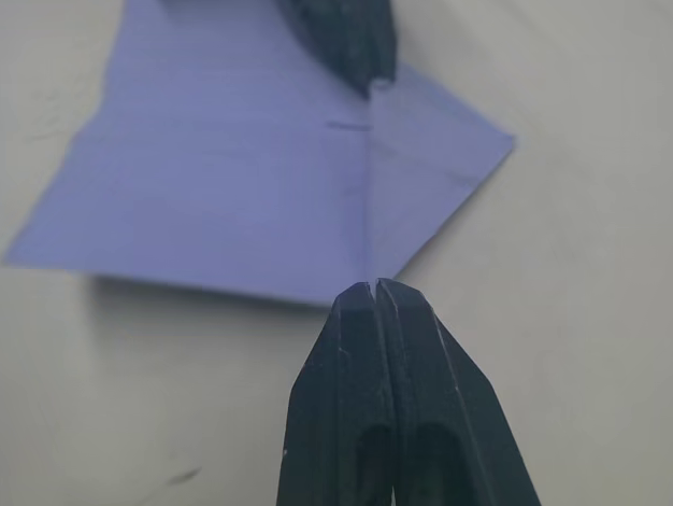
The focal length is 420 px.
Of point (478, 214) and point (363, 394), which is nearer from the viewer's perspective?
point (363, 394)

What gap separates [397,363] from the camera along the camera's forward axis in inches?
2.56

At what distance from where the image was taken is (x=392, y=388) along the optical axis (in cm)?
6.3

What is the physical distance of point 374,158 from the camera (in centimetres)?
13.5

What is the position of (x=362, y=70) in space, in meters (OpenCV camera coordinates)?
(0.009, -0.065, 0.149)

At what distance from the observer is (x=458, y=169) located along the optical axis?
0.14 meters

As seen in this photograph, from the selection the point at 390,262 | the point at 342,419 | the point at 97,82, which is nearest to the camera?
the point at 342,419

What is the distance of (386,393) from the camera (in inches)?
2.43

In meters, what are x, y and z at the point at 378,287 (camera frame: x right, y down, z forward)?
(0.009, 0.007, 0.085)

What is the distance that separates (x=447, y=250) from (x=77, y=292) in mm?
114

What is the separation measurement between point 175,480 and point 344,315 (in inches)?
2.88

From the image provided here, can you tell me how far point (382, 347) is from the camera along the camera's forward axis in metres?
0.07

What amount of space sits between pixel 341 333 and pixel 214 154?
0.08 m

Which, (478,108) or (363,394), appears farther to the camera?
(478,108)

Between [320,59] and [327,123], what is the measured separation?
0.03m

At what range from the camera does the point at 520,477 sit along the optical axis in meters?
0.05

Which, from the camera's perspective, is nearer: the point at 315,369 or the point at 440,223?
the point at 315,369

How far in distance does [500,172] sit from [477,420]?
0.12 metres

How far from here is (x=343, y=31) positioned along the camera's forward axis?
14.6 centimetres

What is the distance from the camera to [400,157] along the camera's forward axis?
0.14 metres

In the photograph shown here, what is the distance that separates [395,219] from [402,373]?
0.07 m

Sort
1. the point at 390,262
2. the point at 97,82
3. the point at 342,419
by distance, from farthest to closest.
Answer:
1. the point at 97,82
2. the point at 390,262
3. the point at 342,419

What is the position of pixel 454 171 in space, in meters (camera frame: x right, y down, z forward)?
(0.040, -0.028, 0.143)
